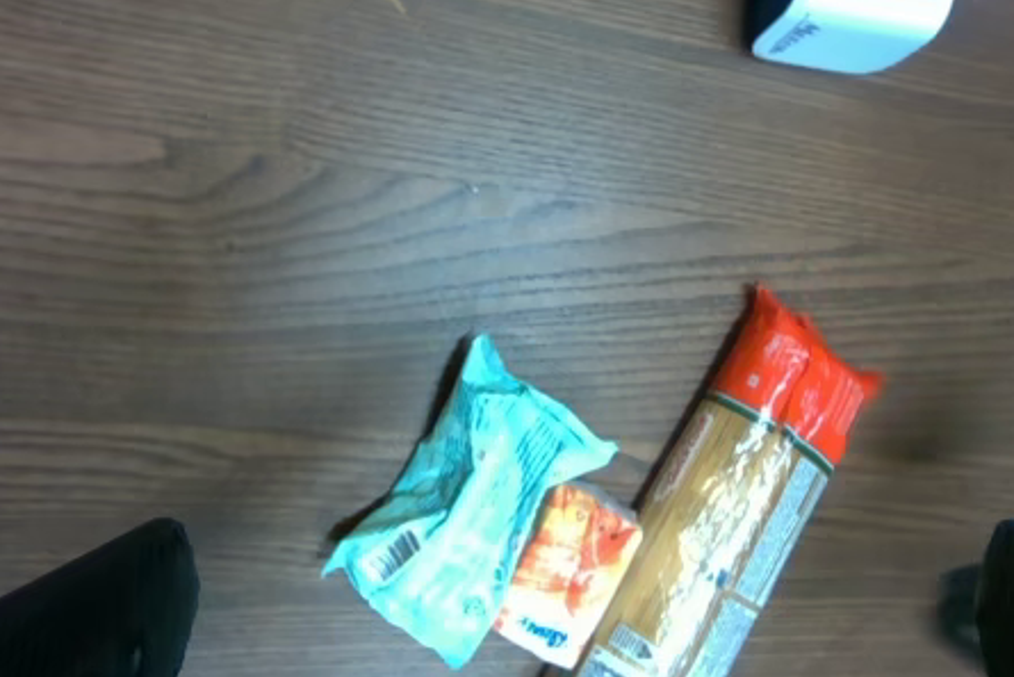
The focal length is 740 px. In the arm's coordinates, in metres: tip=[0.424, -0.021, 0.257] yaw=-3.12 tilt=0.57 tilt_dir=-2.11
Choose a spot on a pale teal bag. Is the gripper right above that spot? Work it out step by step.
Pale teal bag: pixel (427, 557)
Spot straight below the gripper: (388, 381)
Gap right in the image ~ 0.015 m
Gap up in the image ~ -0.075 m
Image right, in the arm's axes = (cos(yaw), sin(yaw)) = (cos(-3.12), sin(-3.12)) = (-1.000, -0.022)
Image up, in the arm's axes = (-sin(yaw), cos(yaw)) = (0.022, -1.000)
Move = gap right * image right + gap up * image up = 0.015 * (-1.000, -0.022) + (-0.075) * (0.022, -1.000) = (-0.017, 0.075) m
New position = tip + move = (0.424, -0.021) + (-0.017, 0.075) = (0.407, 0.054) m
Distance to move = sqrt((-0.017)**2 + 0.075**2) = 0.077 m
Lined up (within 0.02 m)? 0.077 >= 0.02, so no
